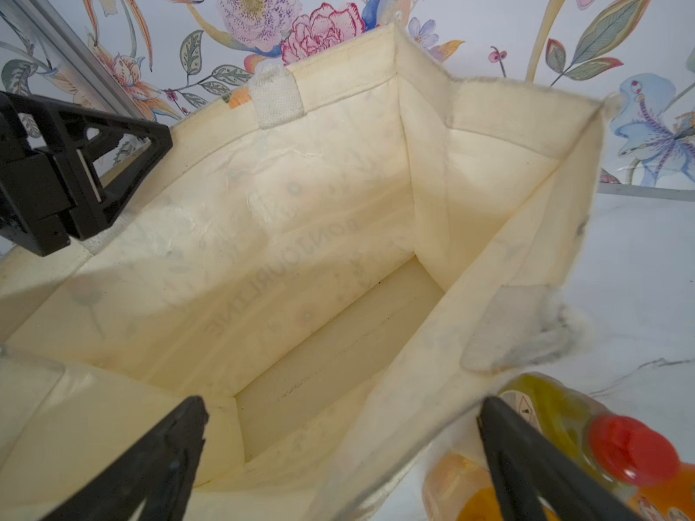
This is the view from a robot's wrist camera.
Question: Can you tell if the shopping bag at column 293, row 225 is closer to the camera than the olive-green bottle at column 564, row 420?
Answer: Nope.

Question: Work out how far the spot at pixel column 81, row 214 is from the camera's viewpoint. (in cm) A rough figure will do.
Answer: 15 cm.

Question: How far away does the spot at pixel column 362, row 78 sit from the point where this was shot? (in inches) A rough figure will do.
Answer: 8 in.

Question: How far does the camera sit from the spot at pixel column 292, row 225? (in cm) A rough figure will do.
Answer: 29 cm.

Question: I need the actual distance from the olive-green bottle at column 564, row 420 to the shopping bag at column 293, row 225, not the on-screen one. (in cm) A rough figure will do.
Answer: 25 cm.

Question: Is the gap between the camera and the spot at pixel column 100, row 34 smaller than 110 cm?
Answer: Yep.

